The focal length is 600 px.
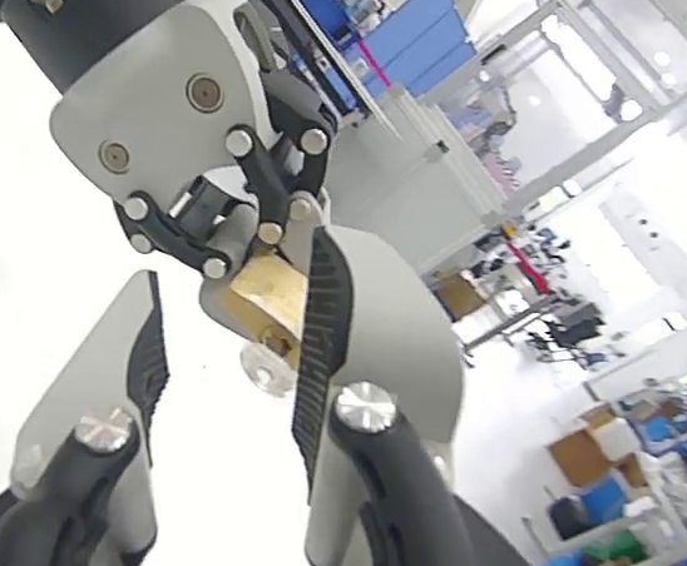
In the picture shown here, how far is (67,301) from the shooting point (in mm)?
371

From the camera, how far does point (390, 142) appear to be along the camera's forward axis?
3.34 metres

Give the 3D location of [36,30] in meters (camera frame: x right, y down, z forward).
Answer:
(-0.090, -0.077, 0.163)

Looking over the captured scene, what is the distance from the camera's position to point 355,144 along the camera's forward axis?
133.66 inches

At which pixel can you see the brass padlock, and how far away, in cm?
(268, 294), 20.5 cm

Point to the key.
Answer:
(268, 367)

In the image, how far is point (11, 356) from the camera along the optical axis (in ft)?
1.00

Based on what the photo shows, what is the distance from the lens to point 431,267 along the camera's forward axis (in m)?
3.34

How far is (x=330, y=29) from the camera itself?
3007 millimetres

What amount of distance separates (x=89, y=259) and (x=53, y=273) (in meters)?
0.04

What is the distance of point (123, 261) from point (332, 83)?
282.6cm

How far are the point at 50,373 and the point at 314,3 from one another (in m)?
3.02

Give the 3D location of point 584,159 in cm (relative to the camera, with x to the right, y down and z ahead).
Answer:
(111.0, -57.9, 303.0)

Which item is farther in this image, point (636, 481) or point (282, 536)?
point (636, 481)

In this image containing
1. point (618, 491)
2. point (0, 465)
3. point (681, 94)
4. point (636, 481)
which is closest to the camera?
point (0, 465)

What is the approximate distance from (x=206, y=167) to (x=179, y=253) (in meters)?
0.03

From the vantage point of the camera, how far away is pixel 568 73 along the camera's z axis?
334.3cm

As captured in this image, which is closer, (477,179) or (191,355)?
(191,355)

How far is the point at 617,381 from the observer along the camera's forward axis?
670.1 centimetres
